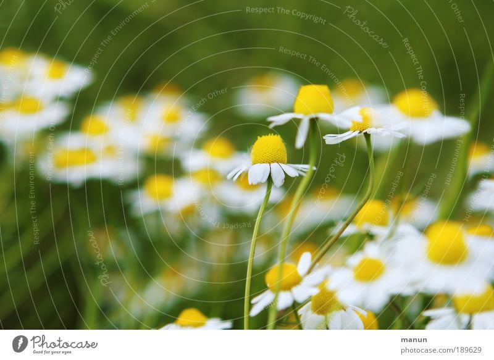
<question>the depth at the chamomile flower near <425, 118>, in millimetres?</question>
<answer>approx. 155 millimetres</answer>
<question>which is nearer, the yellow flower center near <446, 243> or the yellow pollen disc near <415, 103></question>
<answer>the yellow flower center</answer>
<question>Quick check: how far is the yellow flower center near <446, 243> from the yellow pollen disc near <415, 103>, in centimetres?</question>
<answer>approx. 4 centimetres</answer>
